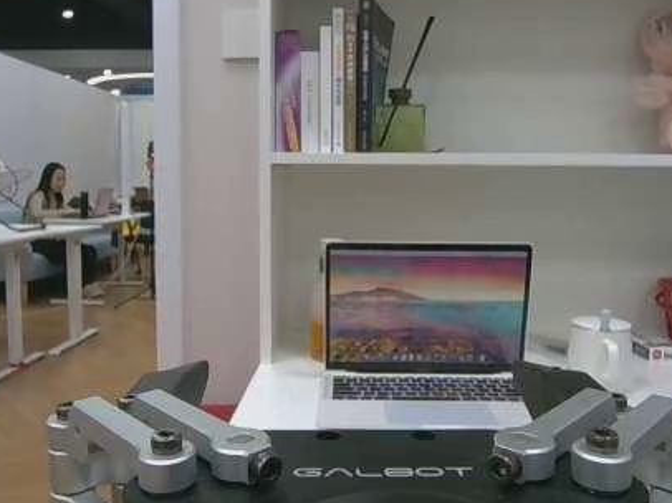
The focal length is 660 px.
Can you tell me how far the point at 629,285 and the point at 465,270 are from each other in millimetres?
509

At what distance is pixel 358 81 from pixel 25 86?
17.060 feet

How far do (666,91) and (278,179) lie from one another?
69.5 centimetres

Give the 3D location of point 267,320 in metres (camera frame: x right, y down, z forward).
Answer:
(-0.112, 0.111, 1.063)

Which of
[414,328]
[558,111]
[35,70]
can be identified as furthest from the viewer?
[35,70]

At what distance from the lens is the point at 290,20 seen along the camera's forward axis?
4.033 ft

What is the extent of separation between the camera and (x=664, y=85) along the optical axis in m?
1.128

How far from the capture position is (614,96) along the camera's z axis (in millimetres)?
1239

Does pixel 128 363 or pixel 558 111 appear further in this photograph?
pixel 128 363

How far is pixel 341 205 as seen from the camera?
4.199ft

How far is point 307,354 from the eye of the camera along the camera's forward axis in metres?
1.128

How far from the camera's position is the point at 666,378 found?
3.349ft

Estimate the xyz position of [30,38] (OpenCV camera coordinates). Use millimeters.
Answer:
(-3122, -2174, 6502)

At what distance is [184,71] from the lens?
4.157ft

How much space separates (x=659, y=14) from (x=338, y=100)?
638 millimetres

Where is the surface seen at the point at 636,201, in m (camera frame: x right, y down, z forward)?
(0.581, -0.098, 1.263)

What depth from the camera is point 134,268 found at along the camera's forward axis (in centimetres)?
638.3

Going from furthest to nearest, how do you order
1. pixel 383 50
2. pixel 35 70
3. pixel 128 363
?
pixel 35 70, pixel 128 363, pixel 383 50

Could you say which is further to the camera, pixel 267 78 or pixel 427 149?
pixel 427 149

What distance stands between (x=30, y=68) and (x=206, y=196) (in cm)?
497.2

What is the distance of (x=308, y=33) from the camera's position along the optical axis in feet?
4.045

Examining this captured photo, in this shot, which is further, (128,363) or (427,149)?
(128,363)

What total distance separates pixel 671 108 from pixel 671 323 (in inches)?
15.49
